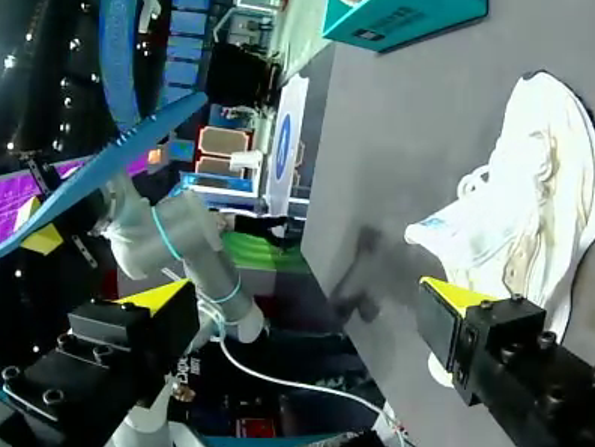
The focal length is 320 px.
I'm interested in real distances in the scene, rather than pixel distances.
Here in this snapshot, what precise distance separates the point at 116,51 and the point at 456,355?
7727 millimetres

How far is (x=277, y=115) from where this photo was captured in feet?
20.215

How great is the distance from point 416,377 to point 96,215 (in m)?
0.482

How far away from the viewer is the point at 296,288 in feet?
12.948

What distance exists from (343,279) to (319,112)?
3412 mm

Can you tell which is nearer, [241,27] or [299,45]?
[299,45]

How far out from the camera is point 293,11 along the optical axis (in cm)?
576.5

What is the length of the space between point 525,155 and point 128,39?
24.773ft

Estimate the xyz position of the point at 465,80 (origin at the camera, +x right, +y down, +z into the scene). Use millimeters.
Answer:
(233, -189, 362)

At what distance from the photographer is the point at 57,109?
4892 mm

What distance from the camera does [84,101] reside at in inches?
217.95

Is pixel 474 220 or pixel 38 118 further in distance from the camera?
pixel 38 118

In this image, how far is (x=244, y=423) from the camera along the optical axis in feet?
13.725

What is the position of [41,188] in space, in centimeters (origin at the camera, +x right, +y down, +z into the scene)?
(-26.0, -2.1, 24.6)

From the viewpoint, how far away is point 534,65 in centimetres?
24.2

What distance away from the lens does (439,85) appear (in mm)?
422

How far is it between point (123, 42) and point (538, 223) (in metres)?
7.634

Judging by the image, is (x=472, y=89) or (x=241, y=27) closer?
(x=472, y=89)

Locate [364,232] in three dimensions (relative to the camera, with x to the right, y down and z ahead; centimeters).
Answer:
(14.0, 2.1, 66.2)

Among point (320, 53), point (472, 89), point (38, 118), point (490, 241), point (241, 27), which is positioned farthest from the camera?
point (241, 27)

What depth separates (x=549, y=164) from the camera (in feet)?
0.587

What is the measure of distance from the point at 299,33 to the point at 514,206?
19.515 feet

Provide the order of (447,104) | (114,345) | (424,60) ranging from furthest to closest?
(424,60)
(447,104)
(114,345)
